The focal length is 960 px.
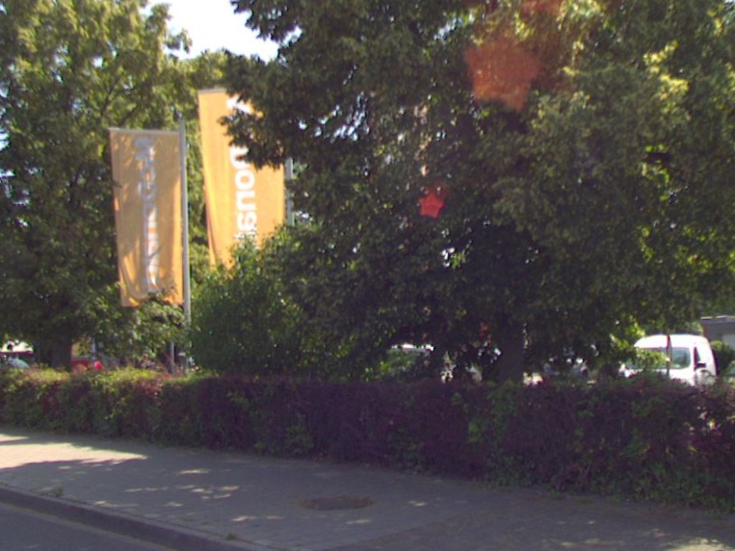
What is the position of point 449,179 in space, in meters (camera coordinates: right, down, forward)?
(0.87, -0.98, 10.39)

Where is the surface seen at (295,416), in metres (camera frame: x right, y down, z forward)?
(-0.86, 1.64, 11.35)

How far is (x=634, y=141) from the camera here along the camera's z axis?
27.1ft

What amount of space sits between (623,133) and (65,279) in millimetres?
12991

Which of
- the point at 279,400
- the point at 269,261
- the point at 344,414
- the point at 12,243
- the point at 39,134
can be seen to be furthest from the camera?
the point at 39,134

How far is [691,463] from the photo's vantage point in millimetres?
7821

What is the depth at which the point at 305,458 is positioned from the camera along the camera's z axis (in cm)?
1106

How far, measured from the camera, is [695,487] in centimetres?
768

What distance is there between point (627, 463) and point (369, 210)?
3.90 m

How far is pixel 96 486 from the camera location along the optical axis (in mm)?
9548

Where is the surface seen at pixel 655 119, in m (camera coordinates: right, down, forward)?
(2.37, -1.23, 8.08)

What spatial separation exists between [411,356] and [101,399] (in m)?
4.96

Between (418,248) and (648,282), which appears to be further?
(418,248)

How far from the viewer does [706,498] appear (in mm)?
7600

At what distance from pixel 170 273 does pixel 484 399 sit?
39.8 feet

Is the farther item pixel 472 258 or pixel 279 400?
pixel 472 258

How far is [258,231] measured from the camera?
1746 cm

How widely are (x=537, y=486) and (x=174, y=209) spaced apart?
43.2 feet

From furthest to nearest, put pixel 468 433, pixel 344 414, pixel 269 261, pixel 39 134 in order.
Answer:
1. pixel 39 134
2. pixel 269 261
3. pixel 344 414
4. pixel 468 433

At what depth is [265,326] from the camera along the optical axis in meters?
14.5

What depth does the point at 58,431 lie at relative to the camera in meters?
15.7

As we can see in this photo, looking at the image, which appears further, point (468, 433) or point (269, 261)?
point (269, 261)

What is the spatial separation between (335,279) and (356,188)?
1192 millimetres
